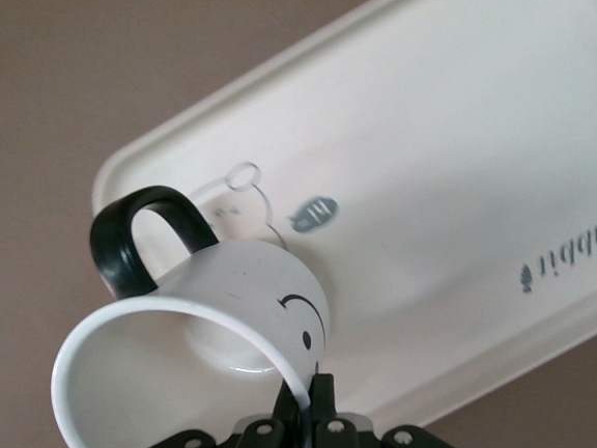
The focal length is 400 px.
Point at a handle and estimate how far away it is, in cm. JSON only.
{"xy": [122, 272], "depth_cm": 11.6}
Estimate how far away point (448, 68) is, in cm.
21.7
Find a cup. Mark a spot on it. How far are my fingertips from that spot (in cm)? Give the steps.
Where the fingertips would meet: at (309, 398), depth ≈ 16.4 cm
Cup: at (194, 347), depth ≈ 20.1 cm
Ahead = object depth - fingertip depth = 20.1 - 16.4 = 3.7 cm
Right of the fingertips ≈ -6.0 cm
Down from the fingertips ≈ -1.1 cm
Distance = sqrt(ahead^2 + right^2 + down^2) = sqrt(3.7^2 + (-6.0)^2 + (-1.1)^2) = 7.1 cm
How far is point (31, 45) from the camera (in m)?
0.211
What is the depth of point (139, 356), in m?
0.163
